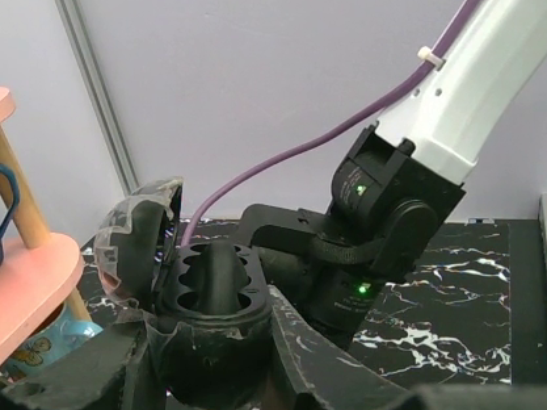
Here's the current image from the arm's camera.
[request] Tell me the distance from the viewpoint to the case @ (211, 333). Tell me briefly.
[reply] I'd estimate 0.098 m.
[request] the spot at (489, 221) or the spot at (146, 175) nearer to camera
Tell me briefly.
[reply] The spot at (489, 221) is nearer.
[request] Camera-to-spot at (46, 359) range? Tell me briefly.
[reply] I'd say 0.484 m.
